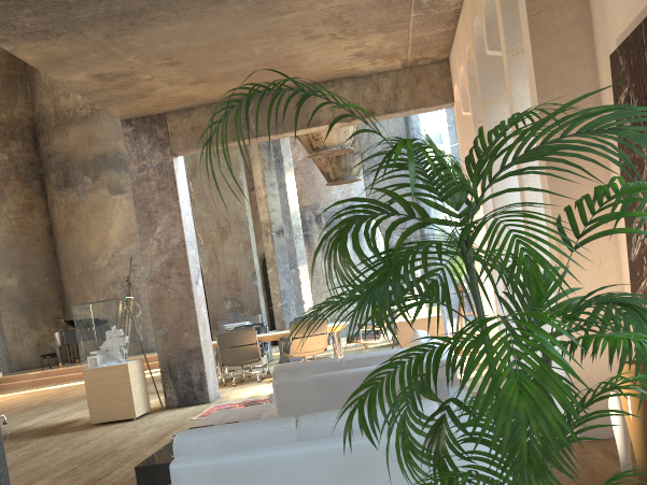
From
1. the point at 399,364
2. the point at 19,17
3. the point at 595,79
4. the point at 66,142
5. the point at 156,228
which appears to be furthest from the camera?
the point at 66,142

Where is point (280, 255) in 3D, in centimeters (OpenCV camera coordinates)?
(-84, 26, 1856)

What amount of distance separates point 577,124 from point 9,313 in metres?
26.1

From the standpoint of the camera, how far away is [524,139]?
8.66ft

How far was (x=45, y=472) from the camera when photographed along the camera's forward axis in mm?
8086

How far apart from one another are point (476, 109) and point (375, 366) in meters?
4.31

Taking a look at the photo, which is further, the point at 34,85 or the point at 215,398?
the point at 34,85

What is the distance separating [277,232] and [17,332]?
11.7 meters

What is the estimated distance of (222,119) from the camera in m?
2.74

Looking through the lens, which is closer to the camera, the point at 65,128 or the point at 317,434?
the point at 317,434

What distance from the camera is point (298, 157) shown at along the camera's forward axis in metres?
26.0

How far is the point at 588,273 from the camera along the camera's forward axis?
6248mm

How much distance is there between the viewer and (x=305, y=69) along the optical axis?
1154 cm

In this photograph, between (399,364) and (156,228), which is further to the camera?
(156,228)

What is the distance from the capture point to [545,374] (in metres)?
2.25

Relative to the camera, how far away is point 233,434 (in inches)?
149

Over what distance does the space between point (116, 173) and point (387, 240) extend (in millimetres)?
24364

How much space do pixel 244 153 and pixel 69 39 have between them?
18.1m

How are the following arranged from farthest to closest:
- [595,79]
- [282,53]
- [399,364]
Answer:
[282,53] → [595,79] → [399,364]

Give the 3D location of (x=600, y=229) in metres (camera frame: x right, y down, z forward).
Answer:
(1.76, -0.07, 6.25)

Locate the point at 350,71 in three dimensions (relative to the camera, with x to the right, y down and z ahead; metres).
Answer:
(0.31, -2.06, 12.05)

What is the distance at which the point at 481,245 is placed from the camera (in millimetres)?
2478

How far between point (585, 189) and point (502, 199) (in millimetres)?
3106
